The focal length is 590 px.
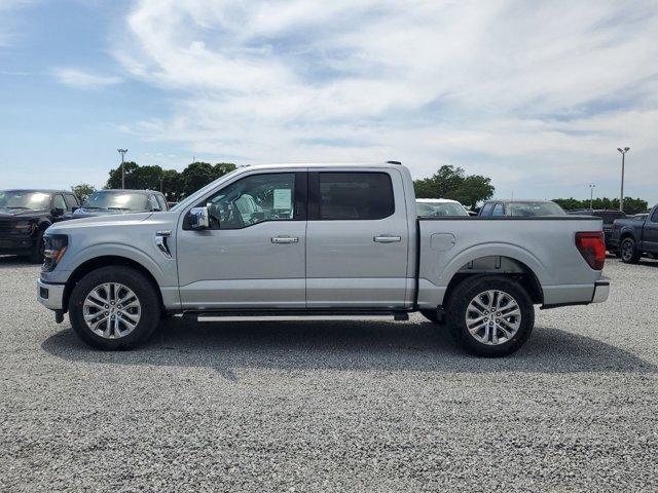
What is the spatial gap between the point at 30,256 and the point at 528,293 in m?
12.9

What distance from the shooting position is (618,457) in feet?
11.8

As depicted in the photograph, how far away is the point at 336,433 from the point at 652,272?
44.9 ft

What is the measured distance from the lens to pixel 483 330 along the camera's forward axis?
5953 millimetres

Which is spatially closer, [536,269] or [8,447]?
[8,447]

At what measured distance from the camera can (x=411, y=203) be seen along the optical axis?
6.05 meters

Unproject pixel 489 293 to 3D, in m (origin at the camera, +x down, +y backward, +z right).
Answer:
(0.47, -5.92, 1.61)

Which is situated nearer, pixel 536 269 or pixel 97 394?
pixel 97 394

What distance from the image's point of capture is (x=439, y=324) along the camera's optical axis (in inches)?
289

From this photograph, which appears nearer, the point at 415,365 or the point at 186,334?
the point at 415,365

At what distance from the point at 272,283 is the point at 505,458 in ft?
9.91

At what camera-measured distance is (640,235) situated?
17172mm

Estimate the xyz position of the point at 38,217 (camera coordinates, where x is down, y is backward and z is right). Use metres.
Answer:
(-0.72, -14.60, -7.15)

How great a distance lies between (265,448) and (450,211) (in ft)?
36.9

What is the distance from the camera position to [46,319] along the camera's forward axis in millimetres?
7555

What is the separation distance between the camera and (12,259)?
16312 mm

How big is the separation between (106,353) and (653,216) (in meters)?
15.9

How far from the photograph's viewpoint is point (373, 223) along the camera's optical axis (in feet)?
19.6

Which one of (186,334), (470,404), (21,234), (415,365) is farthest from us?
(21,234)

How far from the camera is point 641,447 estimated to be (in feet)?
12.3

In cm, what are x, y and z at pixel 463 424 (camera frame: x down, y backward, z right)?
(123, -409, 92)

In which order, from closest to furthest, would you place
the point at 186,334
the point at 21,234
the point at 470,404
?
1. the point at 470,404
2. the point at 186,334
3. the point at 21,234

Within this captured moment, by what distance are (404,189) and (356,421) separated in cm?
273
